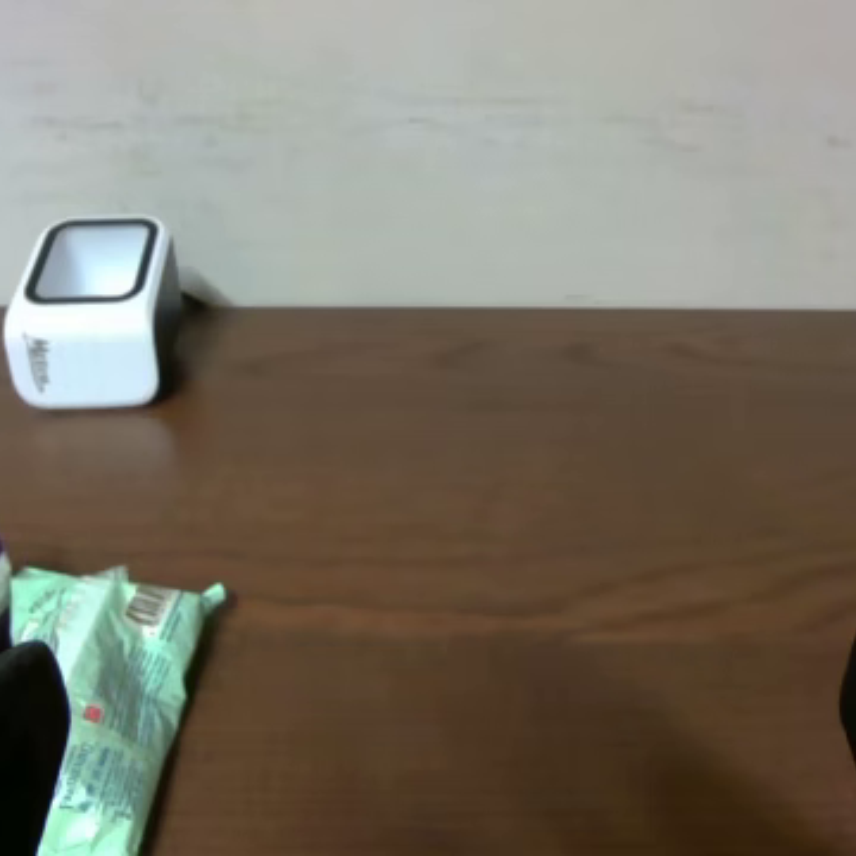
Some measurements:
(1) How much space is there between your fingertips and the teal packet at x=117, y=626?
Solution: around 8.8 inches
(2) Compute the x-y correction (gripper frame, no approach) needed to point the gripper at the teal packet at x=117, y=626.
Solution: left 4.7 inches, down 4.4 inches
